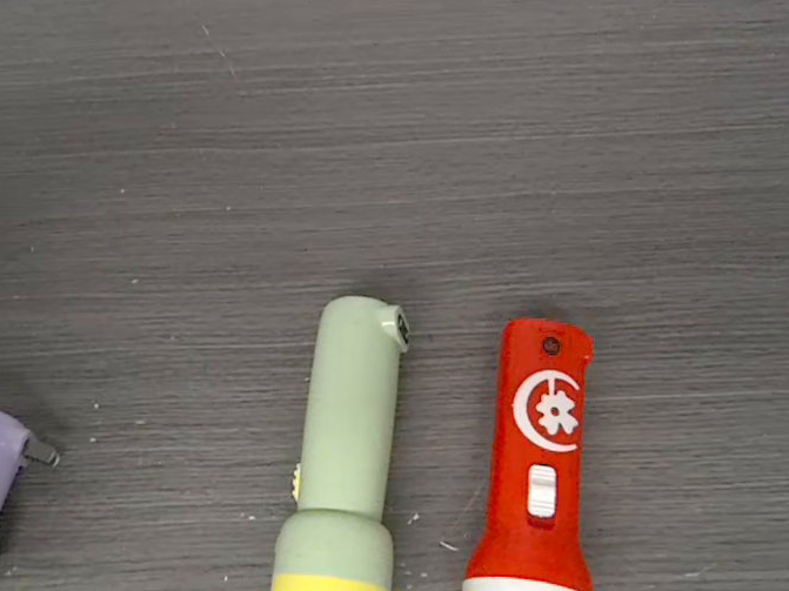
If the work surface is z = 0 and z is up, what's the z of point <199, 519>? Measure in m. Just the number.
0.000
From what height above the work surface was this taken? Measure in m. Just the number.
0.339
